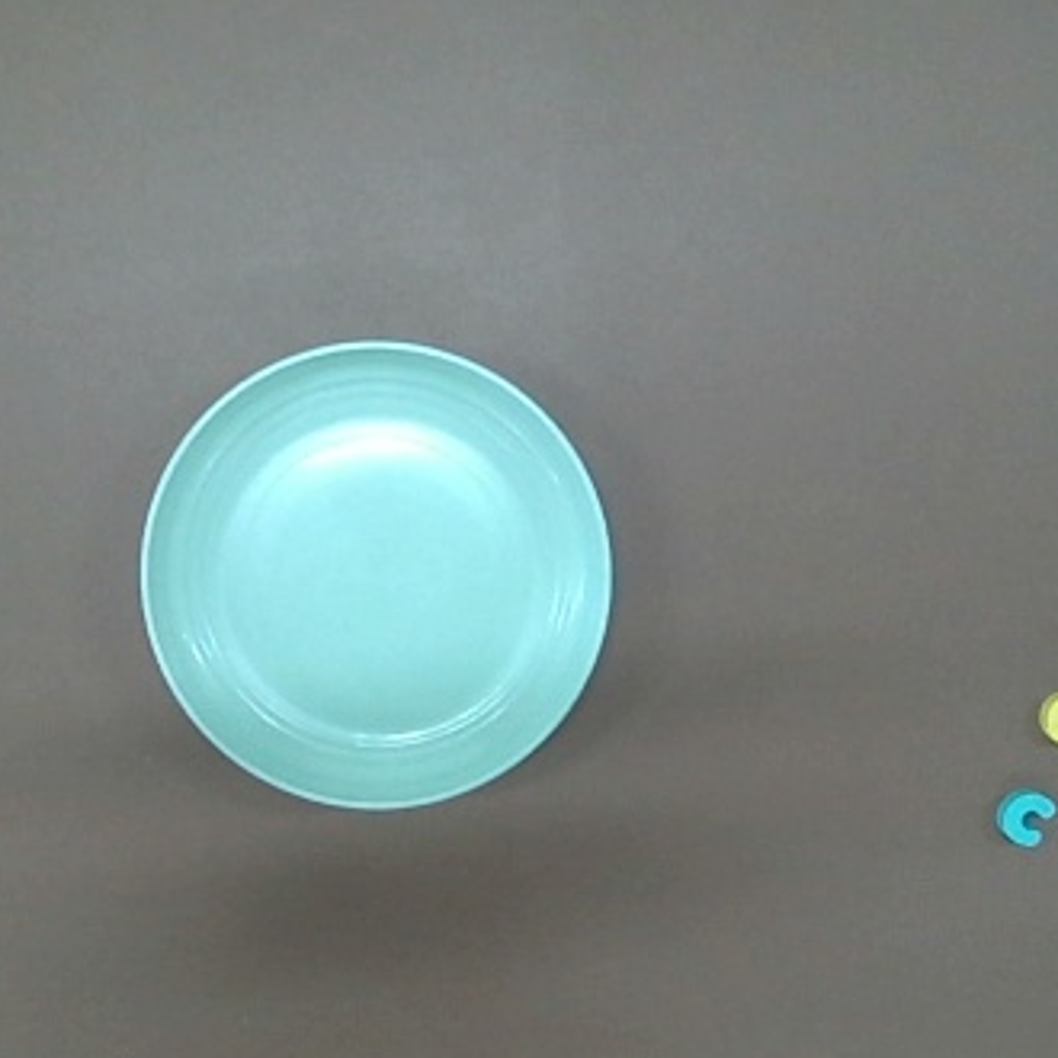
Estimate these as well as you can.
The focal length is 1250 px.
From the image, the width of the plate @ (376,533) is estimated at 0.20 m.
